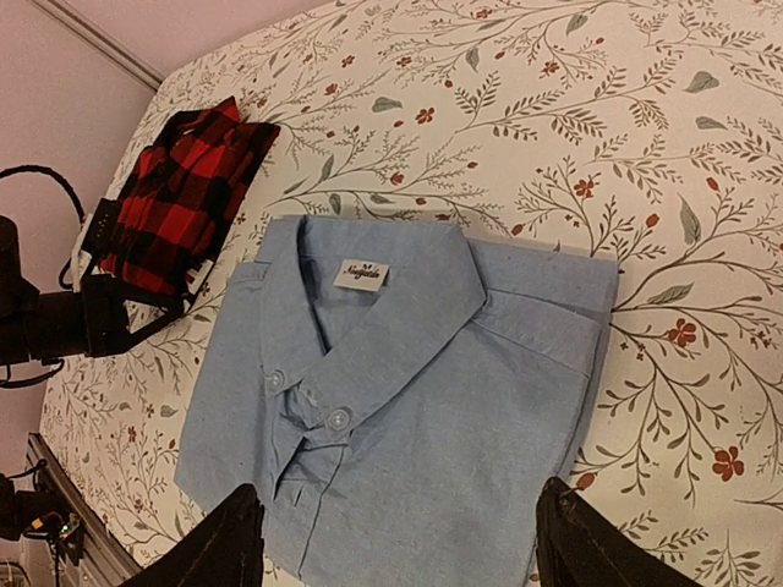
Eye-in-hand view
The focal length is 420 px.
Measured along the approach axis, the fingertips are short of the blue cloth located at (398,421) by ten centimetres.
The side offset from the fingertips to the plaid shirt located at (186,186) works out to twenty-one centimetres left.
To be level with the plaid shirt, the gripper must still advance thirty-four centimetres.
